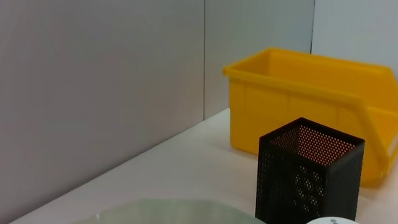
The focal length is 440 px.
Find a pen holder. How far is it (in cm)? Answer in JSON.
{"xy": [308, 173], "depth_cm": 37.6}
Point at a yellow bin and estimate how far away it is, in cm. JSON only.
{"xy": [315, 94], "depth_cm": 51.9}
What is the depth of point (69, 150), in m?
0.511
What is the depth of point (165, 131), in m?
0.642
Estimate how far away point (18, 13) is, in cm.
43.2
